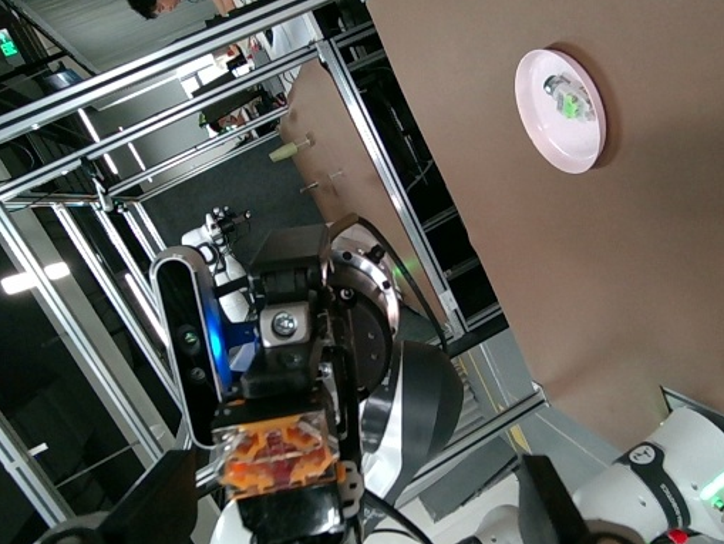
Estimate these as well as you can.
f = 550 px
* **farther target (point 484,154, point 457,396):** Point 484,154
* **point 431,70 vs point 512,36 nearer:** Point 512,36
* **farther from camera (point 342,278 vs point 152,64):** Point 152,64
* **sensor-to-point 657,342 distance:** 82.8 cm
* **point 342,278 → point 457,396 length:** 20.5 cm
